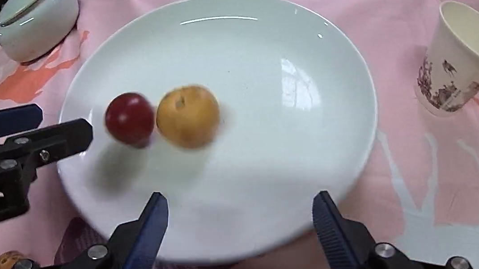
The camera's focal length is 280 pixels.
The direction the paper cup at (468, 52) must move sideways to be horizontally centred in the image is left.
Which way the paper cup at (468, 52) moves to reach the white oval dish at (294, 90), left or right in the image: left.
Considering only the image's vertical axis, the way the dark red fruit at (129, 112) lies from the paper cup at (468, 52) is down.
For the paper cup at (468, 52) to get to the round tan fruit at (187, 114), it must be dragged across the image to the left.
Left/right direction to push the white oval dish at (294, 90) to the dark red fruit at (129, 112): left.
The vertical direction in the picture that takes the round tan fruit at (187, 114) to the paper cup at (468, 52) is up.
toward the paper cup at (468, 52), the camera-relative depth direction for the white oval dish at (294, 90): closer
